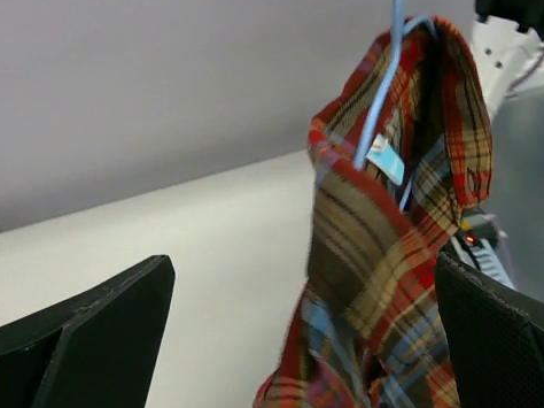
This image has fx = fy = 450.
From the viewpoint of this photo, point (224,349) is 614 millimeters away.
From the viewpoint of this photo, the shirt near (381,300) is 182 millimeters away.
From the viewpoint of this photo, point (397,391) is 466 millimeters away.
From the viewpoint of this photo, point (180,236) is 756 millimeters away.
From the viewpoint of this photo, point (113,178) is 856 millimeters away.
